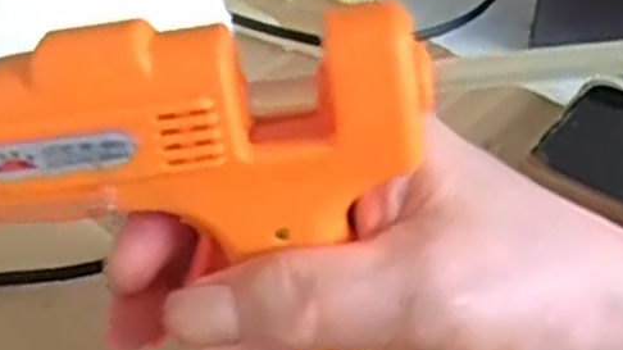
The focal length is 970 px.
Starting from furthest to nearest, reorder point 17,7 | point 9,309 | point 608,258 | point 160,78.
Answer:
point 17,7 → point 9,309 → point 608,258 → point 160,78

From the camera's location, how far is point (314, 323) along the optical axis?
0.20 metres

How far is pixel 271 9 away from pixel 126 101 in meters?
0.31

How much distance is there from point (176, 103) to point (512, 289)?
8.2 centimetres

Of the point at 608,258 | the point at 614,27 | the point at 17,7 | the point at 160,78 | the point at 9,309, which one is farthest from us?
the point at 614,27

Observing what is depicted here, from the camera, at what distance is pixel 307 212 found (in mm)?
208

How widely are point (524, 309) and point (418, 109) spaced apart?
0.05 metres

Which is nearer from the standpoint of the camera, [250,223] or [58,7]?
[250,223]

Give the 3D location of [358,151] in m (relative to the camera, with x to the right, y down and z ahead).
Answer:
(0.010, -0.005, 0.200)

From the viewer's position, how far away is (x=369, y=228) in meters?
0.22

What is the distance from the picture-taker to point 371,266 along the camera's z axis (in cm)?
20.3

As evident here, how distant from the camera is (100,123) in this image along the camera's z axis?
0.637 ft

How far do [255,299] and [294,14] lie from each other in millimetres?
304

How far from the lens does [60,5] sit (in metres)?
0.41

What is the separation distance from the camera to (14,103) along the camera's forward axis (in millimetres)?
194

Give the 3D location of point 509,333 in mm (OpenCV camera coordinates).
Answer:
(43, 35, 210)

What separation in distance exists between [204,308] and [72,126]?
1.81 inches

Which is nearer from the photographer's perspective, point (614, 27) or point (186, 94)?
point (186, 94)

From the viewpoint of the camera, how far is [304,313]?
0.658 ft

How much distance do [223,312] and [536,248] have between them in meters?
0.07

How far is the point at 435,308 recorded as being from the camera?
20.2cm

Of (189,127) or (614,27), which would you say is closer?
(189,127)

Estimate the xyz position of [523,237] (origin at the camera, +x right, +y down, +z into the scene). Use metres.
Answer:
(0.048, 0.014, 0.216)
